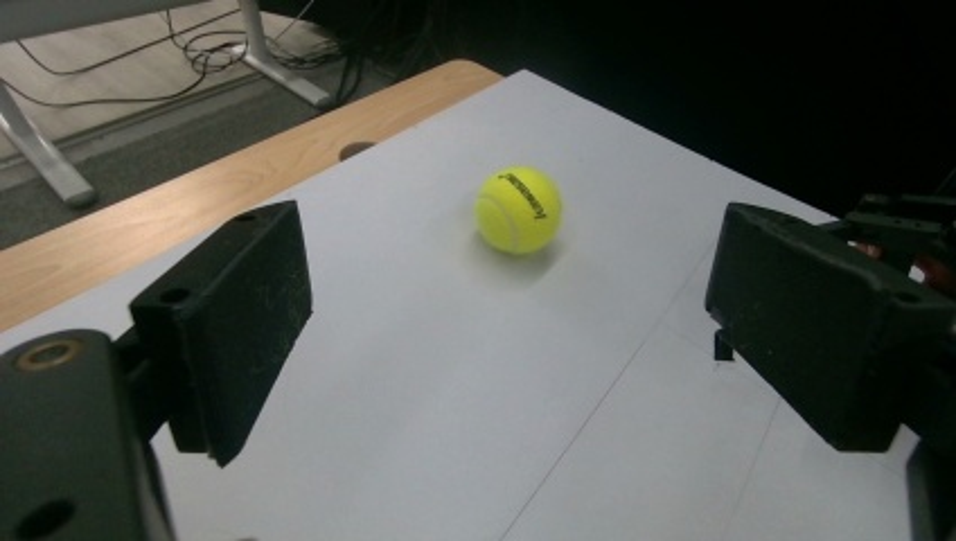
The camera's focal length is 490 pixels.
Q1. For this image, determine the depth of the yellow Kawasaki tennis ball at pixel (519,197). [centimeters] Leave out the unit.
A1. 34.8

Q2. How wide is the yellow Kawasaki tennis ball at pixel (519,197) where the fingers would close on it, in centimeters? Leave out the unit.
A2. 6.3

